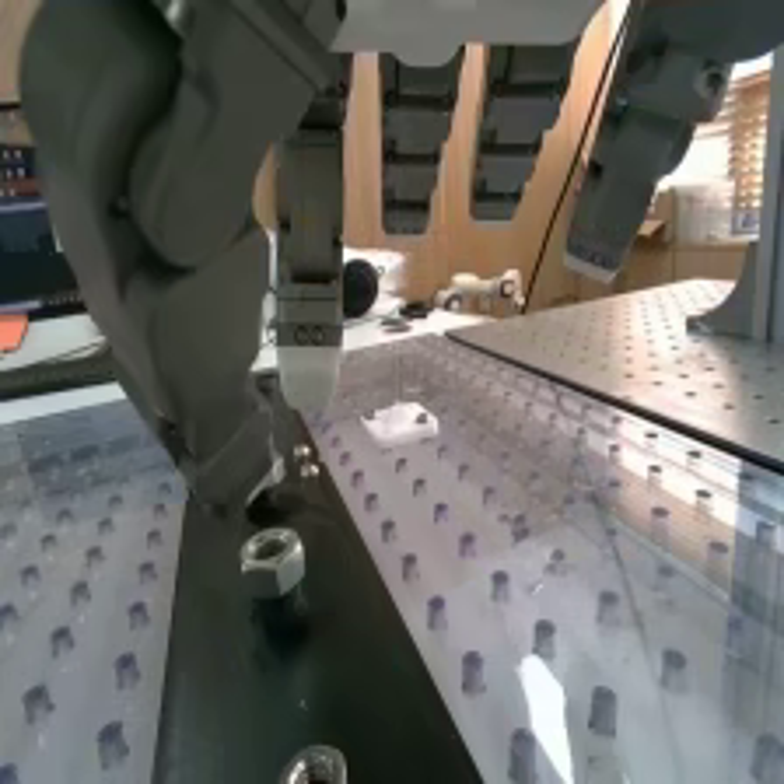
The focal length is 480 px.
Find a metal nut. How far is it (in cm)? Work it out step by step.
Pixel: (274, 558)
Edge pixels: (243, 563), (302, 563)
Size in pixels = 302 − 243 = 59 px
Actual size ≈ 1.8 cm
Depth = focal length × actual size / size in pixels = 480 × 1.8 / 59 = 14.6 cm
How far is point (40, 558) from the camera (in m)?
0.215
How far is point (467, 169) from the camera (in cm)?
284.6
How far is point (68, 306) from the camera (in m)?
0.975
